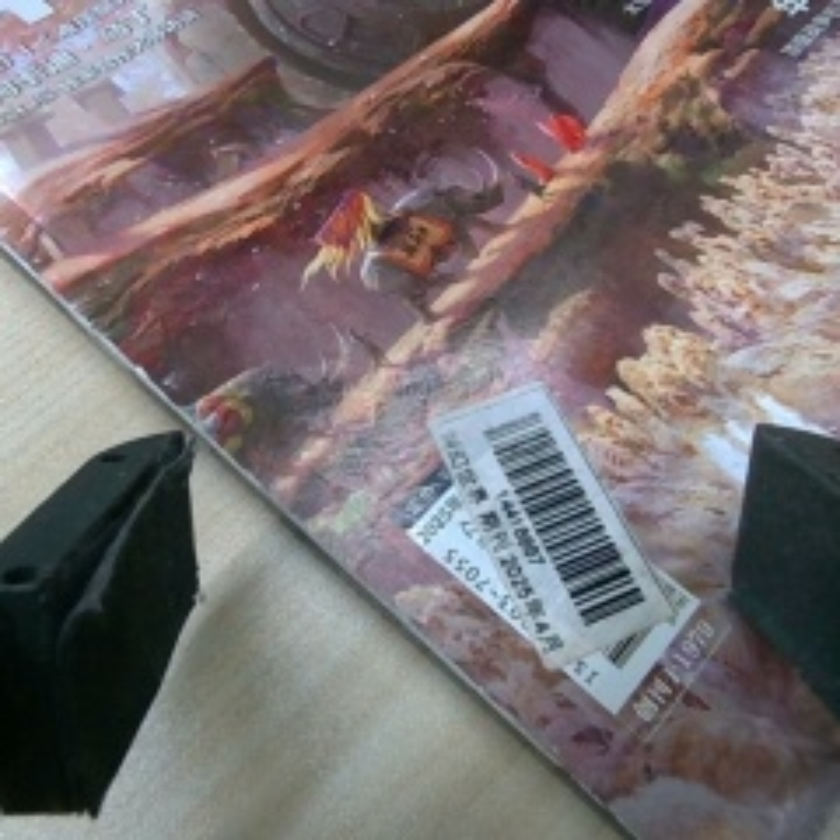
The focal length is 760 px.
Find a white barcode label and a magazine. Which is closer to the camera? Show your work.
White barcode label: pixel (558, 544), depth ≈ 10.8 cm
Magazine: pixel (481, 243), depth ≈ 13.4 cm
Depths: 10.8 < 13.4
Answer: white barcode label
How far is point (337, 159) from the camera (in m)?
0.146
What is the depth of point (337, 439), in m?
0.116
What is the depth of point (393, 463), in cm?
11.4
